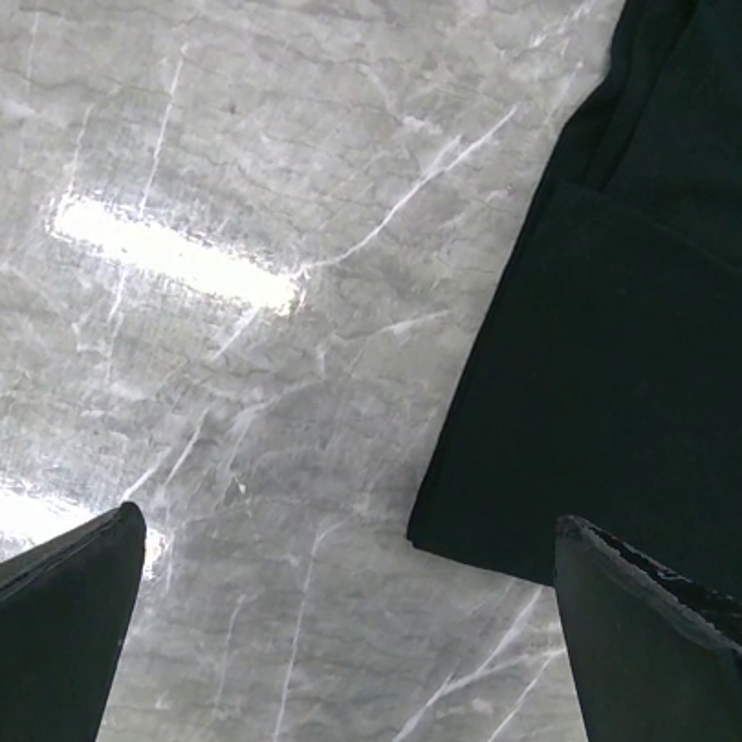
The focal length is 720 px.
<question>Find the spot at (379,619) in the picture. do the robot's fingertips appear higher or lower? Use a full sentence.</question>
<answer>In the picture, the robot's fingertips appear higher than the spot at (379,619).</answer>
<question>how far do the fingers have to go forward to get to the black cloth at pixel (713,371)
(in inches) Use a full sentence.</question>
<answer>The approach-axis offset between the TCP and the black cloth at pixel (713,371) is 4.3 inches.</answer>
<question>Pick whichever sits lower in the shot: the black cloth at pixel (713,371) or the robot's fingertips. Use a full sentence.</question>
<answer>In the shot, the robot's fingertips appear lower than the black cloth at pixel (713,371).</answer>
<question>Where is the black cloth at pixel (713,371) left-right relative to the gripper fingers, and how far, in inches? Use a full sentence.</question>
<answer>To be in line with the black cloth at pixel (713,371), the fingertips should slide 5.1 inches right.</answer>
